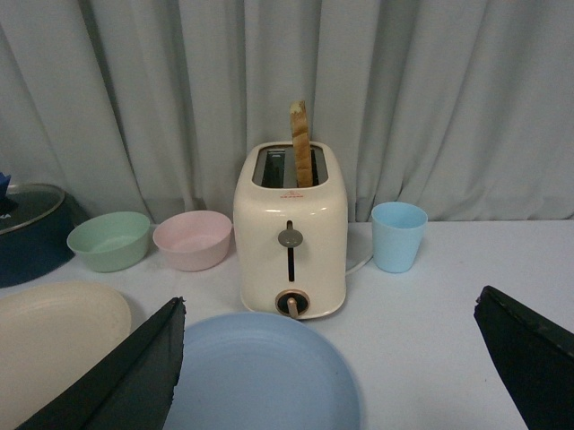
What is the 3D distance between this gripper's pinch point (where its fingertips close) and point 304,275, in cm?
29.2

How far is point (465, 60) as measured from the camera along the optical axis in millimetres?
456

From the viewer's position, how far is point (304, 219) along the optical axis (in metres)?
0.361

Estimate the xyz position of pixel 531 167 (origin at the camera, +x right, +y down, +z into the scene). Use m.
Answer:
(0.378, -0.080, 0.548)

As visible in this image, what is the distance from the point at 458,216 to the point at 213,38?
0.482 m

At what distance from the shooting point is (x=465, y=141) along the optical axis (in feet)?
1.729

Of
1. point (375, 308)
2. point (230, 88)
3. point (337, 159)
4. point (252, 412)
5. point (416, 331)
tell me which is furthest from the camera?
point (337, 159)

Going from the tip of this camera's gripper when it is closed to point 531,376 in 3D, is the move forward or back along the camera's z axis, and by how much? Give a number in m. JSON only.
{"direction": "back", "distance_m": 0.022}

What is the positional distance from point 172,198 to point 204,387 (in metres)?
0.337

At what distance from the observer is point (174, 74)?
19.12 inches

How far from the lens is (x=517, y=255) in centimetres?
53.9

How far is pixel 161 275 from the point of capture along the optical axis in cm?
51.8

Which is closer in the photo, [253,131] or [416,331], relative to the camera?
[416,331]

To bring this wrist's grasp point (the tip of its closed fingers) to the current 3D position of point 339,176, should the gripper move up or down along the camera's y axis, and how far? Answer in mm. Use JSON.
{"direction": "up", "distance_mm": 74}

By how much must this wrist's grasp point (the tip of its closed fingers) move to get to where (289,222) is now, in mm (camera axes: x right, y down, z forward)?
(-6, -19, 260)

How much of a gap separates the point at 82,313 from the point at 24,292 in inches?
3.32

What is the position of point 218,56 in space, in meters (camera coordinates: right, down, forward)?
(-0.090, -0.212, 0.463)

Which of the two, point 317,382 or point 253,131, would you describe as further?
point 253,131

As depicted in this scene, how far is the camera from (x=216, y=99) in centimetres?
49.3

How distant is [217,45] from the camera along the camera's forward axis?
17.93 inches

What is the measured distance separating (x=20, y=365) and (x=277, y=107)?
44.1 centimetres

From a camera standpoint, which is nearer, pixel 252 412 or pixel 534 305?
pixel 252 412

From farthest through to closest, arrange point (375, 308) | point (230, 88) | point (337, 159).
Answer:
point (337, 159)
point (230, 88)
point (375, 308)

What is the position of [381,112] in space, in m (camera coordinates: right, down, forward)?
(0.136, -0.155, 0.516)

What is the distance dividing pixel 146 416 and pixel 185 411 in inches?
11.68

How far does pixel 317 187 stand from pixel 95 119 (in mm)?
353

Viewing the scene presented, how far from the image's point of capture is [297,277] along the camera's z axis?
0.390 meters
